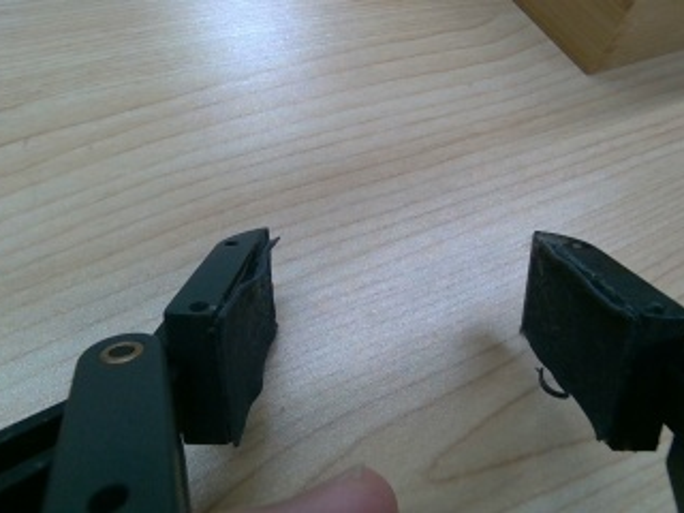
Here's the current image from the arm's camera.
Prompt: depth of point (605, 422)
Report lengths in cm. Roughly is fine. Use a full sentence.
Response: The distance between the lens and point (605, 422) is 7 centimeters.

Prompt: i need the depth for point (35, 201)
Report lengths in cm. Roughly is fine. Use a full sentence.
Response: The distance from the camera to point (35, 201) is 12 centimeters.

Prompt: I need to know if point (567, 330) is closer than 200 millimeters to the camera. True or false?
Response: True

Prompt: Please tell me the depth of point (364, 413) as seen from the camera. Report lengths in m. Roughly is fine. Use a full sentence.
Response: The estimated depth of point (364, 413) from the camera is 0.10 meters.

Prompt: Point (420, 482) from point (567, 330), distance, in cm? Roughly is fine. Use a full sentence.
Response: Point (420, 482) and point (567, 330) are 4 centimeters apart.

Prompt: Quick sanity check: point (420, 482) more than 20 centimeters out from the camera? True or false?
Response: False

